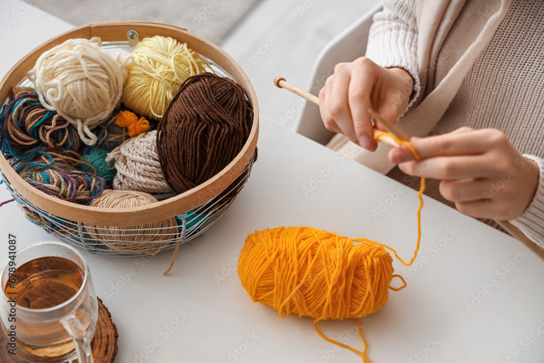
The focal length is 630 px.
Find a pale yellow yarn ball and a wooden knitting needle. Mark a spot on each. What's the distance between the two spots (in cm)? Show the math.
Pale yellow yarn ball: at (158, 74), depth: about 71.7 cm
Wooden knitting needle: at (316, 102), depth: about 69.0 cm
Difference in the image plane: about 18.1 cm
Depth difference = 71.7 - 69.0 = 2.7 cm
Distance = sqrt(difference in the image plane^2 + depth difference^2) = sqrt(18.1^2 + 2.7^2) = 18.3 cm
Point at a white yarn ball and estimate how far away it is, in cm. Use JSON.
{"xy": [81, 82], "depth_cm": 67.0}
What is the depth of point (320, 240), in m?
0.622
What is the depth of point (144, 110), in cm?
72.0
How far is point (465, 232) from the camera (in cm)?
69.7
